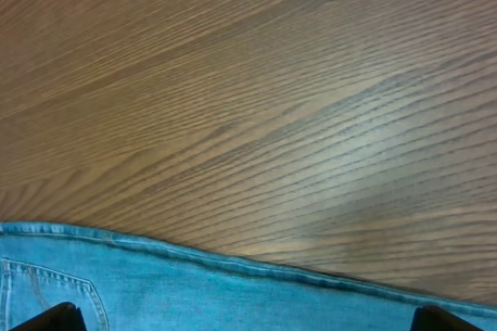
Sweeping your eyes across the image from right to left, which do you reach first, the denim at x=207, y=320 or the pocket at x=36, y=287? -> the denim
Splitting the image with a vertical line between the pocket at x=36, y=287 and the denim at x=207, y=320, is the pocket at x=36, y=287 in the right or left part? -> left
